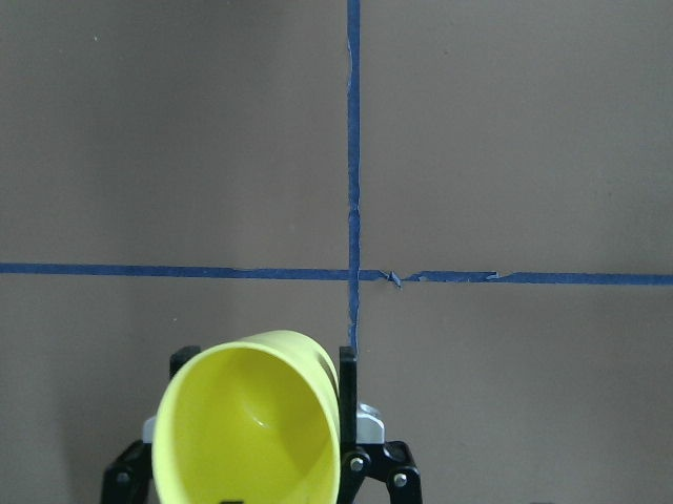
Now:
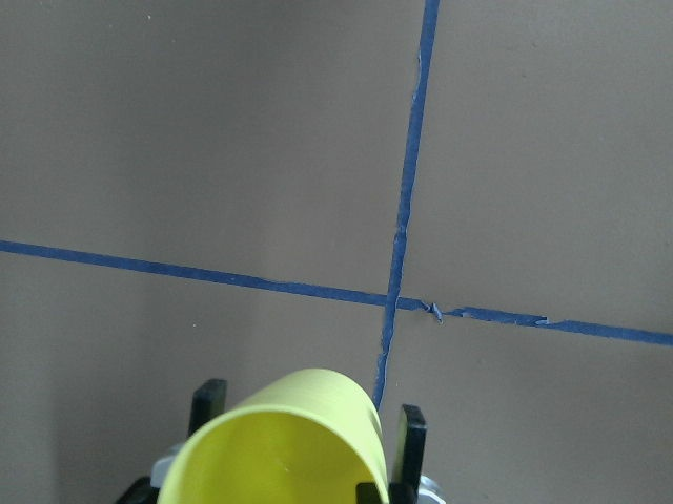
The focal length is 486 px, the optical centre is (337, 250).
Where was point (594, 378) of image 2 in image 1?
[547, 323]
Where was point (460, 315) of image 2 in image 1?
[417, 280]
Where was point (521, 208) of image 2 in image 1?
[459, 175]
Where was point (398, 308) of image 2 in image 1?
[360, 280]
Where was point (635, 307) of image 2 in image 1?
[575, 253]
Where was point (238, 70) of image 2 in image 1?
[184, 78]
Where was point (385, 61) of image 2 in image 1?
[318, 54]
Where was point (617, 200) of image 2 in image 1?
[546, 156]
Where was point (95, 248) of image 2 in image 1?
[74, 259]
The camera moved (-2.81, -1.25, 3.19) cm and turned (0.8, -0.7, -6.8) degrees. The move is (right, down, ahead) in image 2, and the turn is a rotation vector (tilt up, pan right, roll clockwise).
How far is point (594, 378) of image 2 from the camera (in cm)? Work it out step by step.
Match in image 1: (547, 323)
Lens distortion: small
With the camera's turn undone = (547, 323) rotated by (-0.8, 0.7, 6.8) degrees = (544, 355)
Parallax in x = 544 - 594 = -50 px
Pixels from centre = 544 - 337 = 207 px
Depth = (focal length · move right - pixels from centre · move ahead) / parallax = (486 · (-2.81) - 207 · 3.19) / (-50) = (-1365.66 - 660.33) / (-50) = -2025.99 / (-50) = 40.5 cm
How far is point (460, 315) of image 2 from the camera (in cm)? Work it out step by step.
Match in image 1: (417, 280)
Lens distortion: small
With the camera's turn undone = (417, 280) rotated by (-0.8, 0.7, 6.8) degrees = (419, 297)
Parallax in x = 419 - 460 = -41 px
Pixels from centre = 419 - 337 = 82 px
Depth = (focal length · move right - pixels from centre · move ahead) / parallax = (486 · (-2.81) - 82 · 3.19) / (-41) = (-1365.66 - 261.58) / (-41) = -1627.24 / (-41) = 39.7 cm
